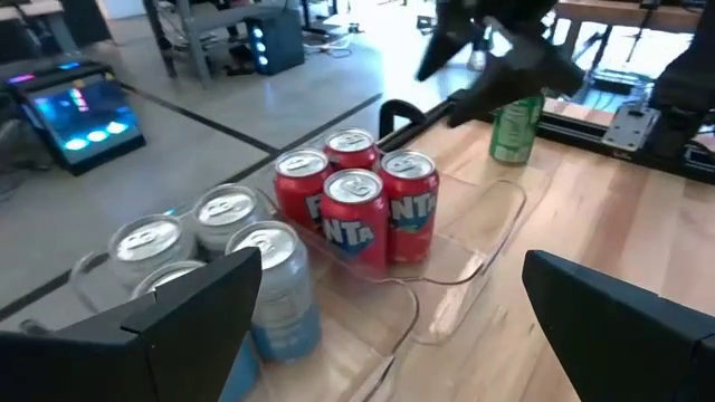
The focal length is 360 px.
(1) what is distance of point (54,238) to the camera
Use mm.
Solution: 1881
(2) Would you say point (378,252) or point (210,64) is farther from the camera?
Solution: point (210,64)
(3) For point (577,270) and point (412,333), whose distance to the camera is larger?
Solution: point (412,333)
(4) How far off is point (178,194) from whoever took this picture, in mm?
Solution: 2157
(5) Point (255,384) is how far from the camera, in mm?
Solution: 326
